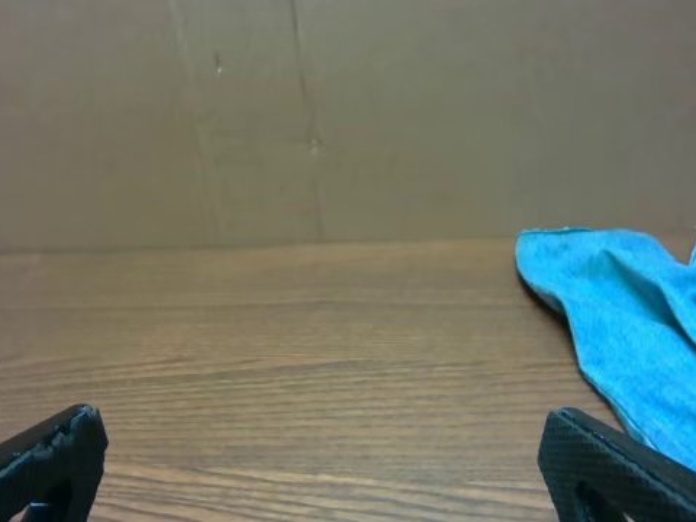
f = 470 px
What's the horizontal offset of the cloth located at x=679, y=325 from the tool tip in this view in m? Round it.
right by 0.28
How far must I push the gripper forward so the fingertips line up with the cloth located at x=679, y=325 in m? Round it. Digits only.
0.24
